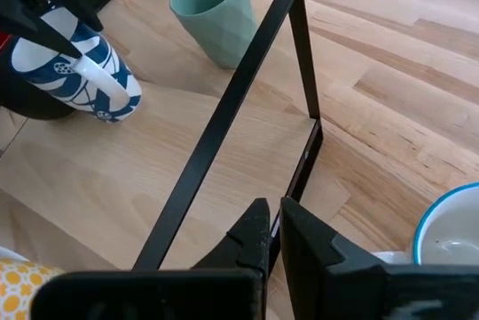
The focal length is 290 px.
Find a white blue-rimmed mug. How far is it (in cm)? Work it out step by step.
Position in the image: (91, 81)
Edges: (58, 99), (103, 38)
Size in the image = √((103 − 58)² + (99 − 38)²) = 76 px
Physical size ≈ 7.5 cm
Depth = focal length × physical size / size in the image = 290 × 7.5 / 76 = 28.6 cm
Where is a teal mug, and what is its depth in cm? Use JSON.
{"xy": [217, 21], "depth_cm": 30.8}
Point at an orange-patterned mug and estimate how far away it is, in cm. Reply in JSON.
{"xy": [0, 278], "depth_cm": 23.4}
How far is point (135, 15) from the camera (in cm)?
51.6
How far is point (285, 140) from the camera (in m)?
0.266
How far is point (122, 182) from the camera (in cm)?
30.9
